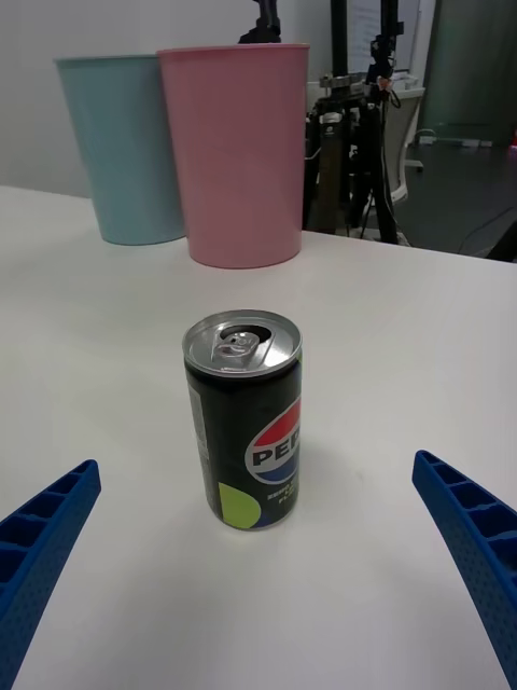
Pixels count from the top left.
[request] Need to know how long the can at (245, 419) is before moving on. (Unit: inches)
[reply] 4.4 inches
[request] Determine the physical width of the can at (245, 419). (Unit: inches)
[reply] 1.9 inches
